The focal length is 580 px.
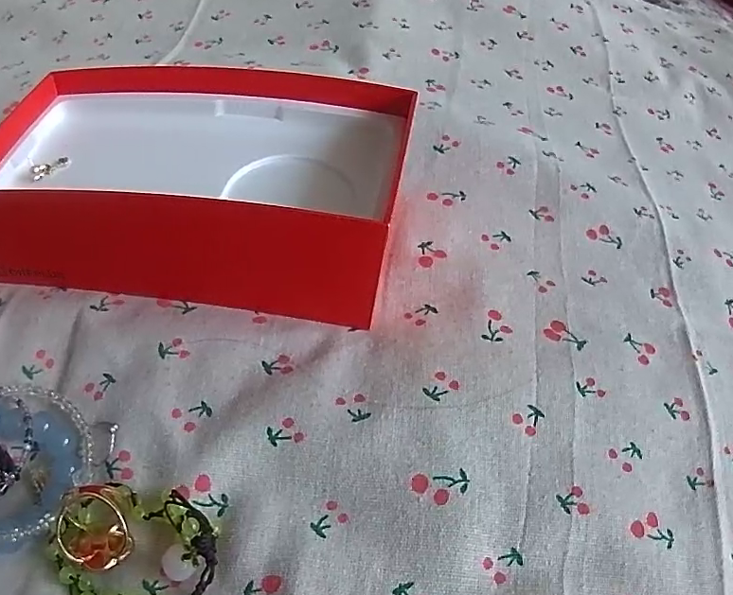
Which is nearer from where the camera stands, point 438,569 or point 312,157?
point 438,569

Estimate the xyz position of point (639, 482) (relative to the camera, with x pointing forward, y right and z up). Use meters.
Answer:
(0.186, 0.099, -0.062)

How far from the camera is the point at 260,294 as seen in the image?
220 mm

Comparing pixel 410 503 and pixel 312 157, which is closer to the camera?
pixel 410 503

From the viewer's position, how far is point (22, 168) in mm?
227

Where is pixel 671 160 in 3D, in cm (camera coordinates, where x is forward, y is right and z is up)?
(34.3, 19.5, 10.3)

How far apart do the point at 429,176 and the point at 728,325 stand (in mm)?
164

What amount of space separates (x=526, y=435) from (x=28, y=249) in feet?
0.677

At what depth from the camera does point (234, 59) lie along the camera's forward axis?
34.4 cm

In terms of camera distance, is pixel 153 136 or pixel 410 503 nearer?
pixel 410 503

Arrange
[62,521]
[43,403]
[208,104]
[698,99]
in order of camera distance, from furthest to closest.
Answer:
1. [698,99]
2. [208,104]
3. [43,403]
4. [62,521]

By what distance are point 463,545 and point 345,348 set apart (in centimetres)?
8.5

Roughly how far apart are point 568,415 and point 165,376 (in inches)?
5.79

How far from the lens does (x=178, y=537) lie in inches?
6.46

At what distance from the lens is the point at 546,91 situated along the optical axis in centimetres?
37.0

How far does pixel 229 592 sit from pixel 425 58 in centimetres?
33.5

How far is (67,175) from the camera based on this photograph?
22.8 centimetres

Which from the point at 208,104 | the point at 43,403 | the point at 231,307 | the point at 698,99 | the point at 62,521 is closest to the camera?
the point at 62,521

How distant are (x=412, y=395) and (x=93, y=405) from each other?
0.379 ft

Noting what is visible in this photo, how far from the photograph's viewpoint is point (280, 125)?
9.86 inches

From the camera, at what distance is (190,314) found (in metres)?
0.223

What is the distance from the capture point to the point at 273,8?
38.8 cm

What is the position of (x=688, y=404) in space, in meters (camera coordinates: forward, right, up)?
(0.210, 0.132, -0.036)
